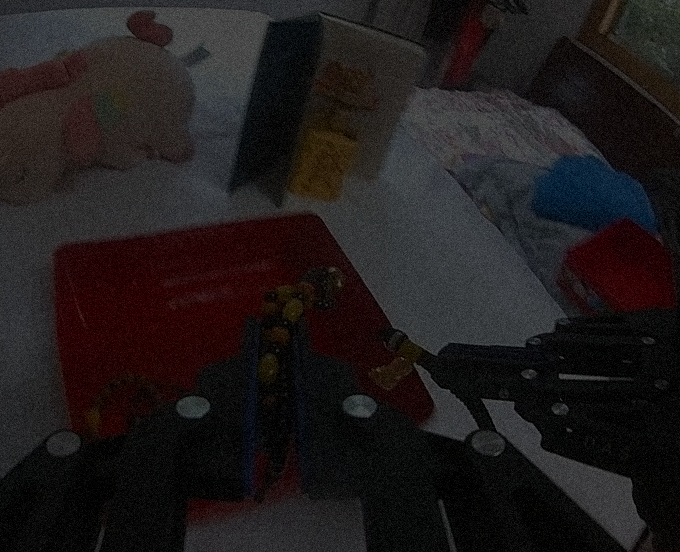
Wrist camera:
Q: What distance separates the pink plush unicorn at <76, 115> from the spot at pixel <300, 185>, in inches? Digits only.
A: 11.2
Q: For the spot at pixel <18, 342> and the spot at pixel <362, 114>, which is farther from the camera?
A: spot at pixel <362, 114>
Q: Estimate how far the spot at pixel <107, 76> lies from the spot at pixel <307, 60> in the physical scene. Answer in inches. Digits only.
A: 8.8
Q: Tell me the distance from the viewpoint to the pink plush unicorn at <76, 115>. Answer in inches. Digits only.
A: 12.6
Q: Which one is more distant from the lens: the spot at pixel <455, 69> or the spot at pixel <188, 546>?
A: spot at pixel <455, 69>
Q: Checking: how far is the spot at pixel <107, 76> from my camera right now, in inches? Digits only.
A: 13.5
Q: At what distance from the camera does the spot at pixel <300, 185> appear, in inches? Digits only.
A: 20.4
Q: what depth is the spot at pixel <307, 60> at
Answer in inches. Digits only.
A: 16.9
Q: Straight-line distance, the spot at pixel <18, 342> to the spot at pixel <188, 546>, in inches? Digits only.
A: 8.6
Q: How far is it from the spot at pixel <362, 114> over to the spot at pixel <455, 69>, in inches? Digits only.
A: 84.6
